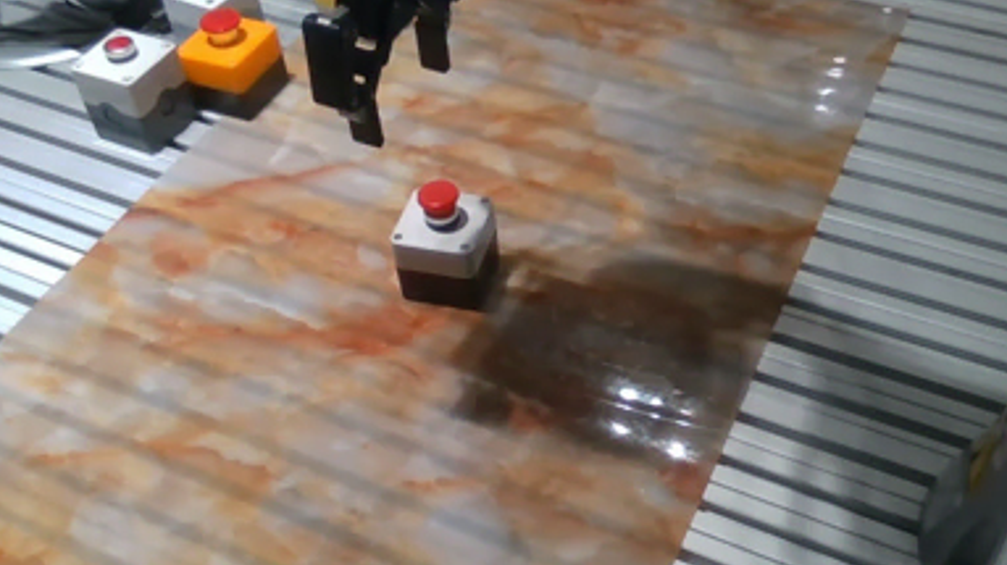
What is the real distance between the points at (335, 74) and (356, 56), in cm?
3.2
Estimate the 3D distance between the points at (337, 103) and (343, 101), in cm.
0.7
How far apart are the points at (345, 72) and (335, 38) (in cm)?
2.5
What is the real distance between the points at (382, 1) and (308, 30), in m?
0.054
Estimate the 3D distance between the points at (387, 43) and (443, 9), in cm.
7.4
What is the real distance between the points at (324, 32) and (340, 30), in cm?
1.0
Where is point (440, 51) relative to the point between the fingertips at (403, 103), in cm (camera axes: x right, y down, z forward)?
2.5, -3.8, 0.8
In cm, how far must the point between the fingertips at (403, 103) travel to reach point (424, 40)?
4.8
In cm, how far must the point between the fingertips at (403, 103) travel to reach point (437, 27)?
5.7
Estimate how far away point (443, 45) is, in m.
0.837
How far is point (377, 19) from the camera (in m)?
0.752
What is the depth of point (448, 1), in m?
0.830
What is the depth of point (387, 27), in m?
0.754
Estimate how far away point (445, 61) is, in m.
0.847
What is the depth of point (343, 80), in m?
0.738
